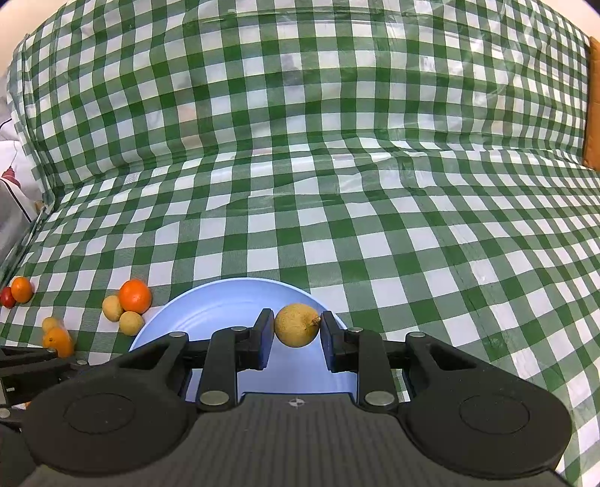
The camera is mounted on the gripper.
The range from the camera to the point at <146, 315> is 261 millimeters.
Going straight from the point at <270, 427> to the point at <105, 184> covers 563 millimeters.
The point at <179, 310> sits 239 millimeters from the camera.
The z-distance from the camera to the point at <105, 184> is 439 millimeters.
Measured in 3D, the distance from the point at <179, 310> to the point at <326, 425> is 223 millimeters.
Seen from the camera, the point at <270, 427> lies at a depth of 48 millimeters.
